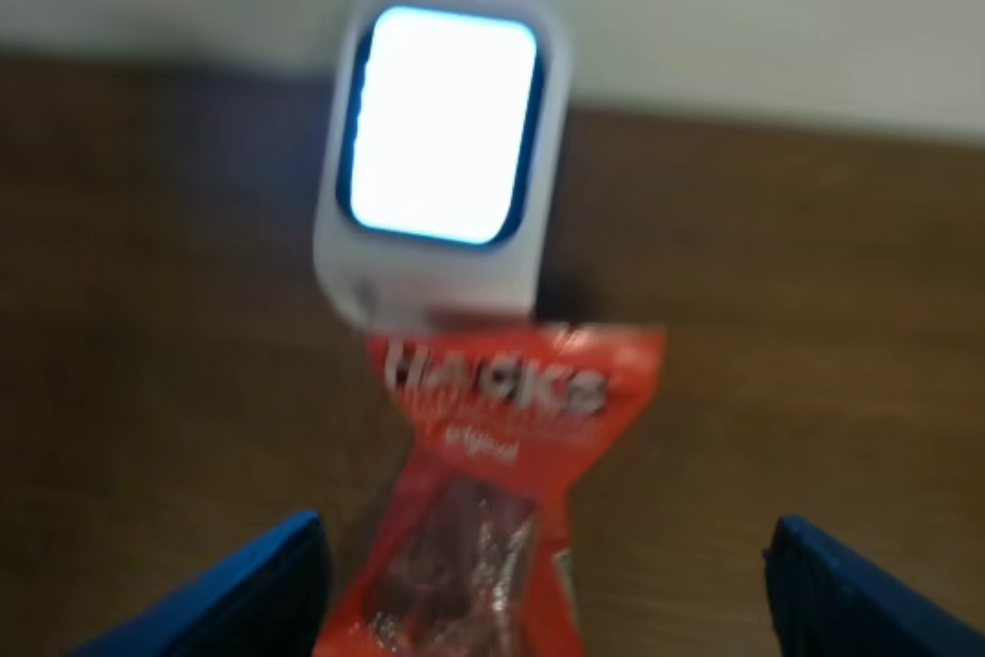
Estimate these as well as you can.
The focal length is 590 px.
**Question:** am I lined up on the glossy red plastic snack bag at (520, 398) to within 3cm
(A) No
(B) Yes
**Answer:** (A)

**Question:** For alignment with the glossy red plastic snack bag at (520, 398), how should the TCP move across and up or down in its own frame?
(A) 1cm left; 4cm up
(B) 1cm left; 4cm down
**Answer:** (B)

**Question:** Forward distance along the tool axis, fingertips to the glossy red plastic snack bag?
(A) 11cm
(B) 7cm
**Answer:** (A)

